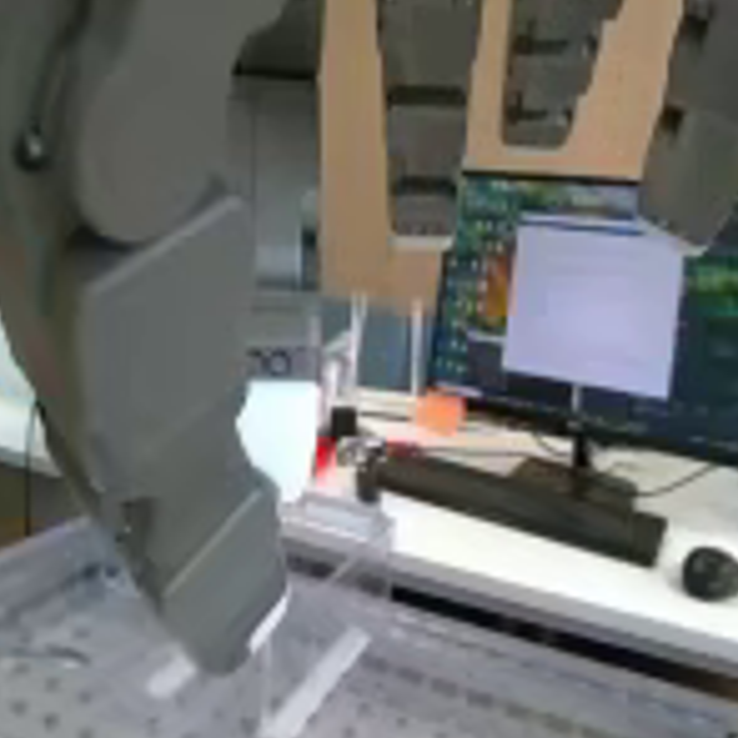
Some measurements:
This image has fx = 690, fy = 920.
Which is at a greater distance from the camera, the spot at pixel (534, 243) or the spot at pixel (328, 665)?

the spot at pixel (534, 243)

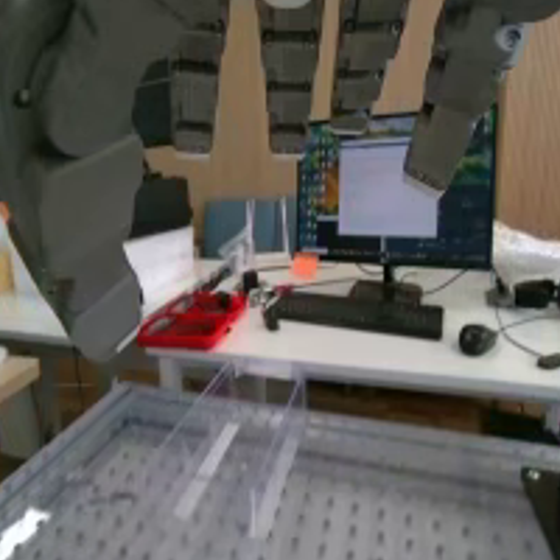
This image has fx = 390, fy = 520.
Which is at a greater distance from the camera, the spot at pixel (242, 393) or the spot at pixel (289, 536)?

the spot at pixel (242, 393)

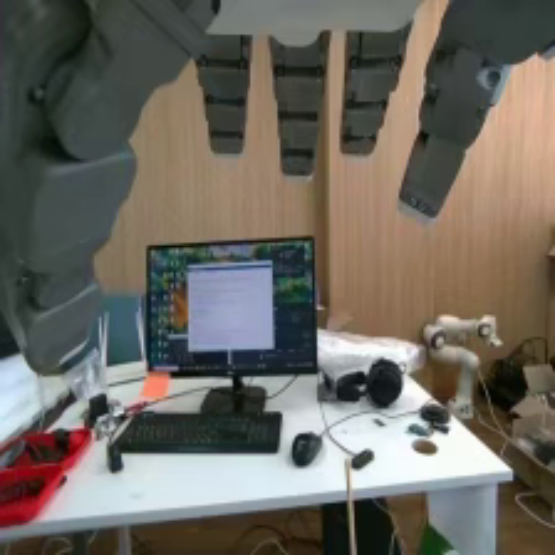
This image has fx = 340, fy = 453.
Which is at a greater distance from the camera, the spot at pixel (434, 514) or the spot at pixel (395, 120)?

the spot at pixel (395, 120)

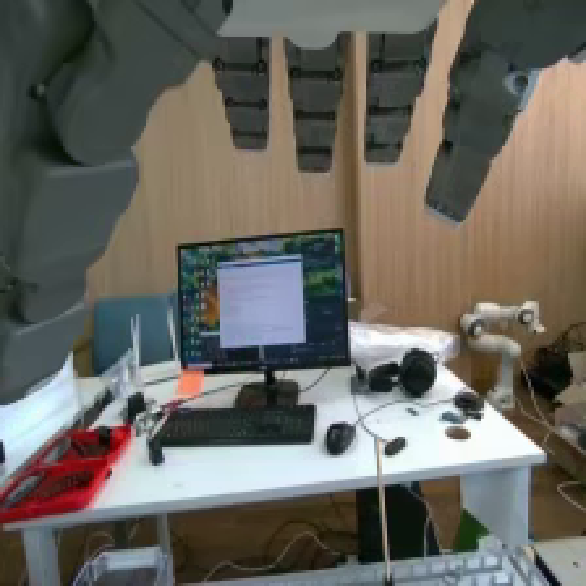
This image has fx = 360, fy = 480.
Which is at a greater distance from the camera, the spot at pixel (401, 294) or the spot at pixel (139, 391)?

the spot at pixel (401, 294)

